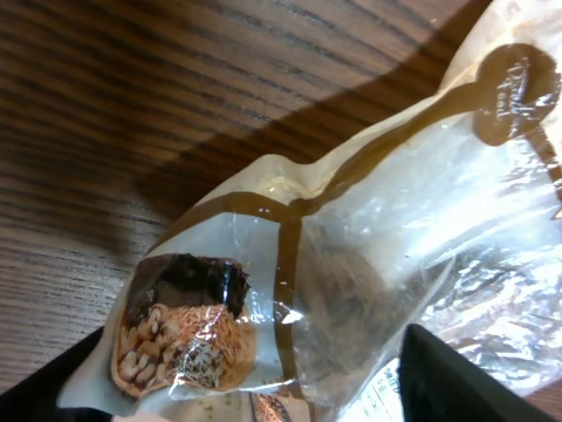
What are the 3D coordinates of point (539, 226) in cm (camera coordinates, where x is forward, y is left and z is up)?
(12.0, -7.8, -0.5)

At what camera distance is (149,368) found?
7.8 centimetres

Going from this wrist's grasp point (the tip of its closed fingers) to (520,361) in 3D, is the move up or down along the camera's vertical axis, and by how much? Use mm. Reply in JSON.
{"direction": "down", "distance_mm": 28}

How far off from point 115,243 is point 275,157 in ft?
0.159

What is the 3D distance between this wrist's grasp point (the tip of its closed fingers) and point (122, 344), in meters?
0.033

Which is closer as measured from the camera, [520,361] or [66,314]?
[66,314]

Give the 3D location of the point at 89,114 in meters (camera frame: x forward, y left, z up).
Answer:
(0.083, 0.043, 0.022)

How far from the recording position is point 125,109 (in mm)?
84

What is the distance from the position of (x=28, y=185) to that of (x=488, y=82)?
11.2 cm

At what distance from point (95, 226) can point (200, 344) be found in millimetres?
43

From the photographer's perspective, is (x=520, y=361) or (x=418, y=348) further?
(x=520, y=361)

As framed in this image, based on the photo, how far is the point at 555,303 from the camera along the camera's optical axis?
0.474 ft

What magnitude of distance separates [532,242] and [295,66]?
94 mm

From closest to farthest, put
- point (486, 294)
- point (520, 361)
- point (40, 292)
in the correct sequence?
point (40, 292), point (486, 294), point (520, 361)

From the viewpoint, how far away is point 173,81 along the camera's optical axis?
3.31 inches

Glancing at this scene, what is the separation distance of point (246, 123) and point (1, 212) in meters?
0.064

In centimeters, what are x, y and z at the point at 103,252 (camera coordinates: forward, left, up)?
(10.0, 4.8, -1.1)

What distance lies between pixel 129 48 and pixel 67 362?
2.57 inches

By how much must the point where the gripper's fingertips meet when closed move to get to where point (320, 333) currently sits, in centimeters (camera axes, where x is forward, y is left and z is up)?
(0.3, -1.7, 0.3)

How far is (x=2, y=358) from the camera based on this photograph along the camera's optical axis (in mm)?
109

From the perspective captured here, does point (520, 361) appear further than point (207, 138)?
Yes

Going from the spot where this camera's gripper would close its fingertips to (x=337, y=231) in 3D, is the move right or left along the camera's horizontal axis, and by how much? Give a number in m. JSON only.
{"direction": "right", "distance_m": 0.022}

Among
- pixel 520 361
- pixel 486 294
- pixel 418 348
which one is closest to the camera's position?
pixel 418 348

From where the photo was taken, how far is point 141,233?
0.327ft

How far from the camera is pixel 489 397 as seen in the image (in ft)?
0.209

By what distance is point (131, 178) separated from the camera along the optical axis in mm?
92

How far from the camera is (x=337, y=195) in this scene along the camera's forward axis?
0.097 m
